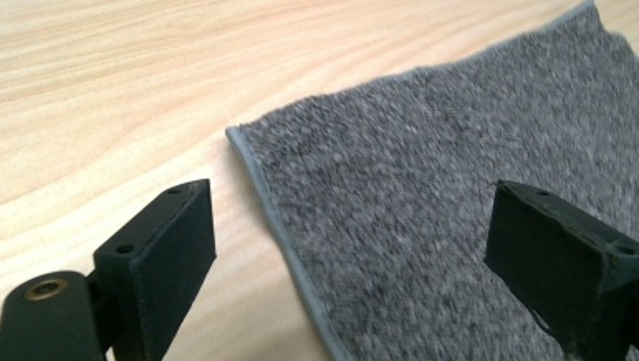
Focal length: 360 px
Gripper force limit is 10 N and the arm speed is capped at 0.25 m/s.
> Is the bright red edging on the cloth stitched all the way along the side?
The edging is grey-blue, not red.
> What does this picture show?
A dark grey fuzzy cloth with a lighter edging lies on a pale wood-grain surface, between two black gripper fingers.
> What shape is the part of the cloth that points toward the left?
It is a corner with two fairly straight edges meeting at a point.
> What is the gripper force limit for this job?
10 N
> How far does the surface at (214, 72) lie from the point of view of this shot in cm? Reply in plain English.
17.9 centimetres or so.
